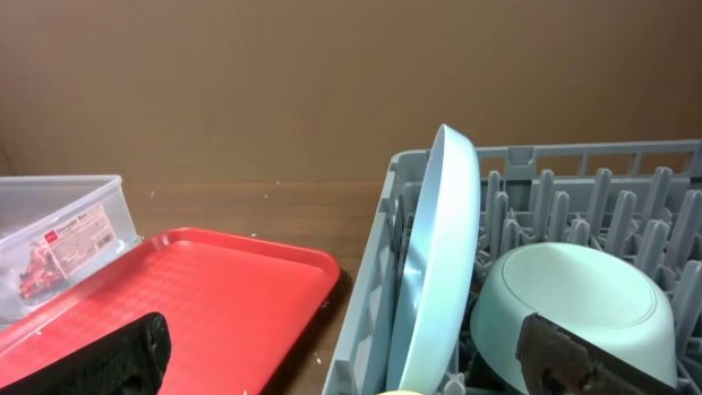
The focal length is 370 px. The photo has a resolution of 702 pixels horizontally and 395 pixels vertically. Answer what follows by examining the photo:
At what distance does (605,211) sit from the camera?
38.8 centimetres

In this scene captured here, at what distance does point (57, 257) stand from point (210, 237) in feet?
0.55

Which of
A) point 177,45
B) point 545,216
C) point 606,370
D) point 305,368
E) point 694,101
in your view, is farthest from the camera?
point 177,45

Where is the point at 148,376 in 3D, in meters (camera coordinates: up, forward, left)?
(-0.042, 0.084, 0.047)

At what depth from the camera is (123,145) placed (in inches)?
28.88

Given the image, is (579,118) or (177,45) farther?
(177,45)

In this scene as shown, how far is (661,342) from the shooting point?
0.20 m

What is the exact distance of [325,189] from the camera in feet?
2.07

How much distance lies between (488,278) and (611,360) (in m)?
0.19

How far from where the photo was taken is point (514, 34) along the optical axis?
19.89 inches

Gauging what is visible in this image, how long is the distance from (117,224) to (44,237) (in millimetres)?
97

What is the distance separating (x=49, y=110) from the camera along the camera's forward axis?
2.414 feet

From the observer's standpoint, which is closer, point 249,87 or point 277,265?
point 277,265

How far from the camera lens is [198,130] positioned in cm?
68.0

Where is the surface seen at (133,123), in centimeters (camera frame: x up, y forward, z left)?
(14.4, 70.6, 42.6)

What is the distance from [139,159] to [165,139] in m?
0.09

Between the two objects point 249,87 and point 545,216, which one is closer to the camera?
point 545,216

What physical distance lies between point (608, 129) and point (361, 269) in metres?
0.48

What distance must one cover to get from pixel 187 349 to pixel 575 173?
46.3cm

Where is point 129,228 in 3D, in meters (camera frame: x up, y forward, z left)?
(-0.043, 0.503, 0.308)

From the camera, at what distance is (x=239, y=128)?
2.162 ft

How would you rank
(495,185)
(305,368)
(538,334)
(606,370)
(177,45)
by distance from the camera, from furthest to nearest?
1. (177,45)
2. (495,185)
3. (305,368)
4. (538,334)
5. (606,370)

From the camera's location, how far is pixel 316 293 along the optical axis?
39.0 centimetres
